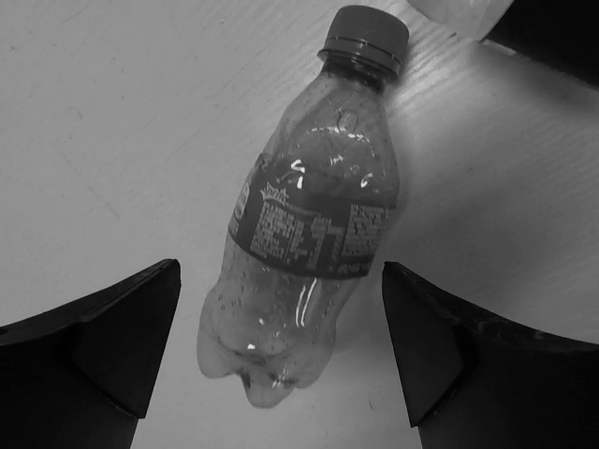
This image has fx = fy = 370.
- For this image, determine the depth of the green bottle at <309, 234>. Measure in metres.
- 0.127 m.
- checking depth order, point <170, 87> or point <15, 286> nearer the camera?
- Point <170, 87>.
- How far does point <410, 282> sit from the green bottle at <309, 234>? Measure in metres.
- 0.036 m.
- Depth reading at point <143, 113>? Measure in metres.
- 0.202 m.
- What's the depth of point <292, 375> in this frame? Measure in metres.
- 0.156 m.
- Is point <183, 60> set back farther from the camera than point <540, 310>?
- Yep.
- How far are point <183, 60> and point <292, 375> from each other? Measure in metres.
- 0.160 m.
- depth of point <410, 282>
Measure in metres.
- 0.116 m.
